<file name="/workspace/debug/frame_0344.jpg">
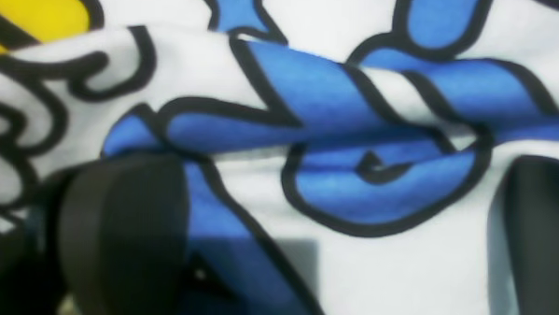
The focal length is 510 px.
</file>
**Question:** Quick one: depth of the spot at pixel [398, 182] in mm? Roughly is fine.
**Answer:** 125

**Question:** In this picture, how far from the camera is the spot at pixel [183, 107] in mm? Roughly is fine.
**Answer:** 121

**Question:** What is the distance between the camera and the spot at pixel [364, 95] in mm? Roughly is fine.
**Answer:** 114

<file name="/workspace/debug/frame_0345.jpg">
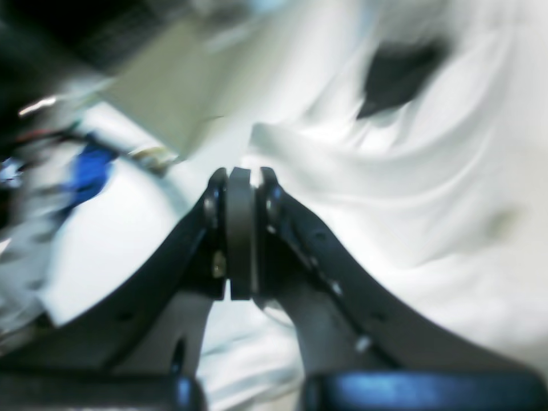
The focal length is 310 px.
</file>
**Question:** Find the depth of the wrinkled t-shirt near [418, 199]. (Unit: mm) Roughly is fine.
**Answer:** 284

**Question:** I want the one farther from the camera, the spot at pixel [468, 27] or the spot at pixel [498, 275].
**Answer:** spot at pixel [468, 27]

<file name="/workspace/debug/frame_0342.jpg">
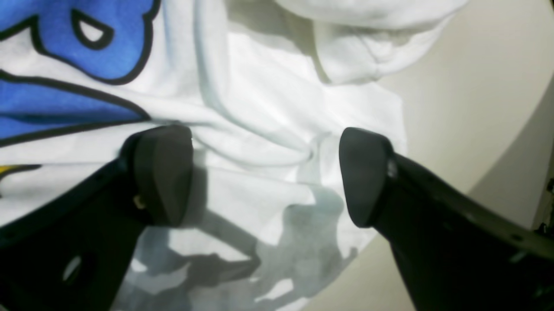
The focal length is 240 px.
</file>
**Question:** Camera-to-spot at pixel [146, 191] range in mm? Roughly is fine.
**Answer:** 71

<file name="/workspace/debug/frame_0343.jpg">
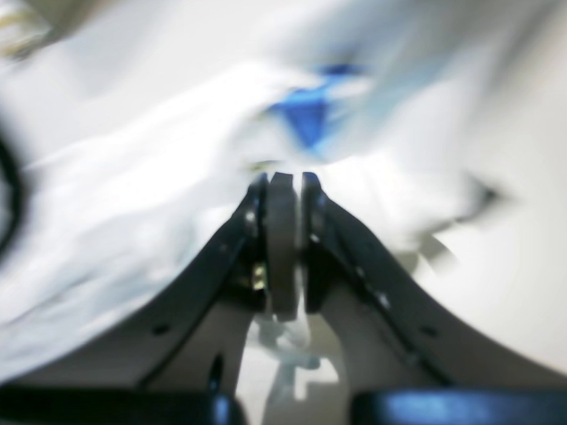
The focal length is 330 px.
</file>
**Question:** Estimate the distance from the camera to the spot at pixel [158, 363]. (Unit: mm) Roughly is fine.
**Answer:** 53

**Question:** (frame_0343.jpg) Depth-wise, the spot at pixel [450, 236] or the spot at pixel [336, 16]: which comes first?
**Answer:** spot at pixel [450, 236]

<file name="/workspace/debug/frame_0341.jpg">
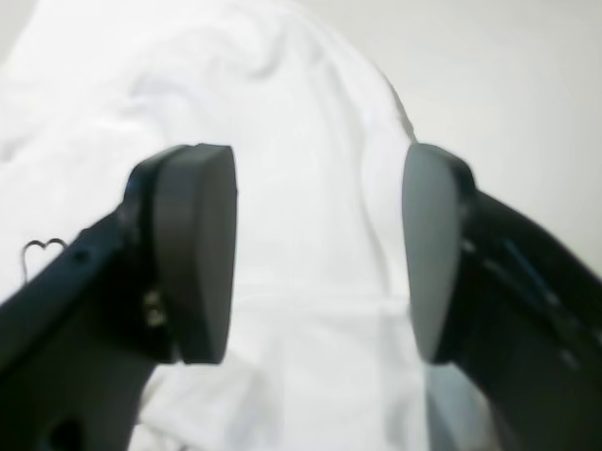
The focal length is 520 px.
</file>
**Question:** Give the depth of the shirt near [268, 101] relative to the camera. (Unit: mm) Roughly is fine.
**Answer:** 255

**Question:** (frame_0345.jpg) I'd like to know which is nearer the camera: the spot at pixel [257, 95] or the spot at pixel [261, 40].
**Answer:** spot at pixel [257, 95]

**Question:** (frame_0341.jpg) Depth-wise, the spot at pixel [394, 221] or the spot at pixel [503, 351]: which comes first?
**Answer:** spot at pixel [503, 351]

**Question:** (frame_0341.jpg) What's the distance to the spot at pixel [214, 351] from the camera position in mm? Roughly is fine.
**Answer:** 98

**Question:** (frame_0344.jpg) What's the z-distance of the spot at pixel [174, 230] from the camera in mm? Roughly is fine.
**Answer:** 135

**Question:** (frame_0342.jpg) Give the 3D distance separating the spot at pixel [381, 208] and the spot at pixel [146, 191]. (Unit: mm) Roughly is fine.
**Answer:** 73

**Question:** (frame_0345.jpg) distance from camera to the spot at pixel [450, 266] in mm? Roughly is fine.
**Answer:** 243

